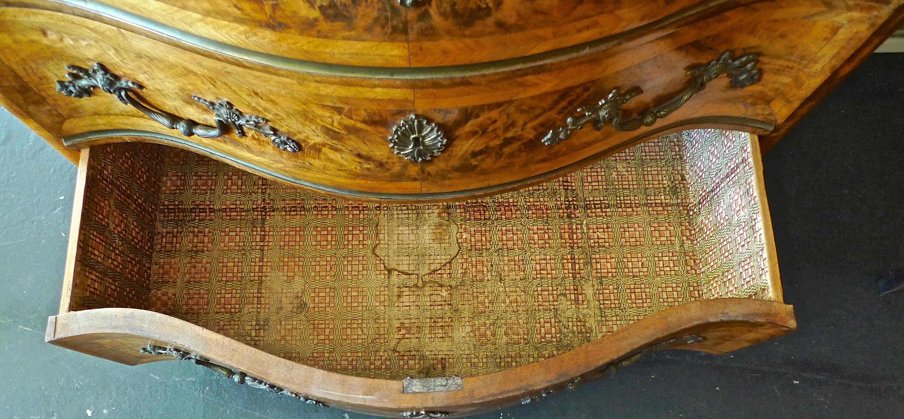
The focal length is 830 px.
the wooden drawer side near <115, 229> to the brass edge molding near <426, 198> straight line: 41 centimeters
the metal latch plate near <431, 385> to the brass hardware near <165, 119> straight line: 37 centimeters
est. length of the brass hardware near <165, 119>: 23 centimeters
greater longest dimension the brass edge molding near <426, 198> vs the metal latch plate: the brass edge molding
